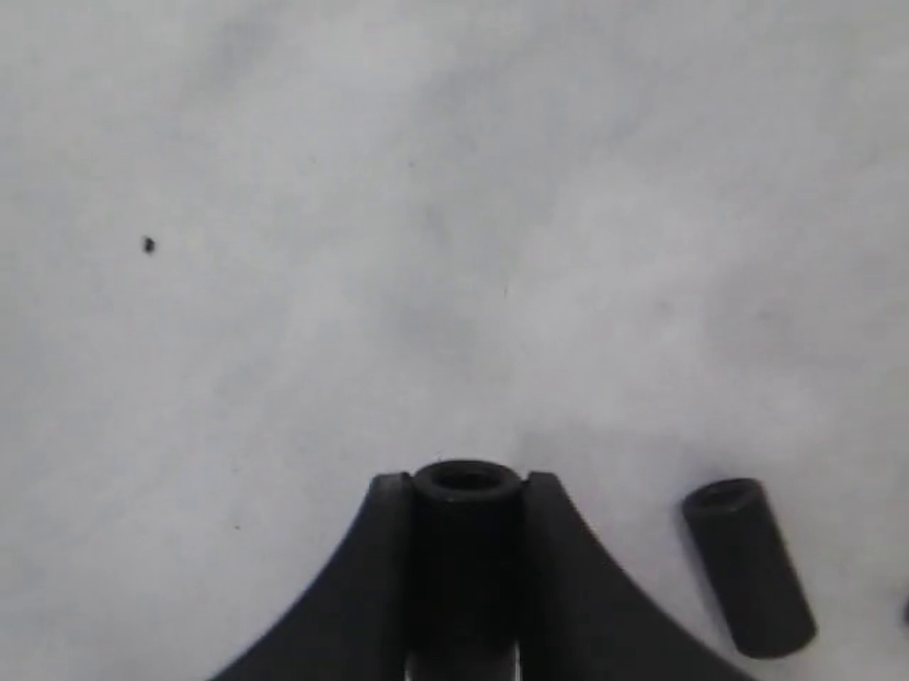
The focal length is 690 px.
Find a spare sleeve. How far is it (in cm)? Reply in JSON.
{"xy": [747, 565], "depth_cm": 13.2}
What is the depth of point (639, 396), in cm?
14.0
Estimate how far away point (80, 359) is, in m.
0.153
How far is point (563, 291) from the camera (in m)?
0.138
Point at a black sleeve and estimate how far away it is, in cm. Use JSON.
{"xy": [466, 568], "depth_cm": 10.0}
